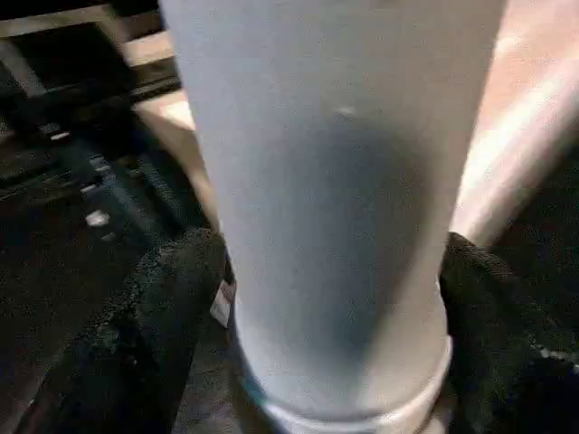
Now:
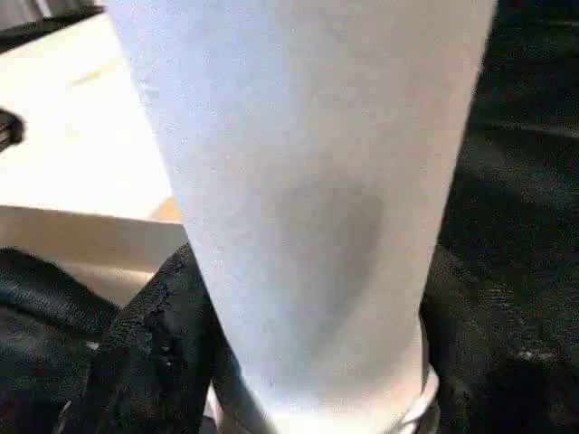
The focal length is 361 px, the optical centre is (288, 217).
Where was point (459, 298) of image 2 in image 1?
on the gripper
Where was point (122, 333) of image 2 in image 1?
on the gripper
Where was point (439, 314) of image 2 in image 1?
on the gripper
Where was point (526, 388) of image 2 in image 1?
on the gripper
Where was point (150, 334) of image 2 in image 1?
on the gripper
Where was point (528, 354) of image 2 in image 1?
on the gripper
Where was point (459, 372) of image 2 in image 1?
on the gripper
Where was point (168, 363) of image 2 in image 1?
on the gripper
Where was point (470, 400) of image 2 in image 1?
on the gripper
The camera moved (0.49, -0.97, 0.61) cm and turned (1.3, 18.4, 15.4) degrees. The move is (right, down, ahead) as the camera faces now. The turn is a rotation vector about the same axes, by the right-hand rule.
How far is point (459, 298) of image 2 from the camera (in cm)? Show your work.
In image 1: it moves with the camera, so can't triangulate
Depth by eye ≈ 7.7 cm
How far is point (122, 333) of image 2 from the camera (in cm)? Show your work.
In image 1: it moves with the camera, so can't triangulate
Depth by eye ≈ 6.7 cm
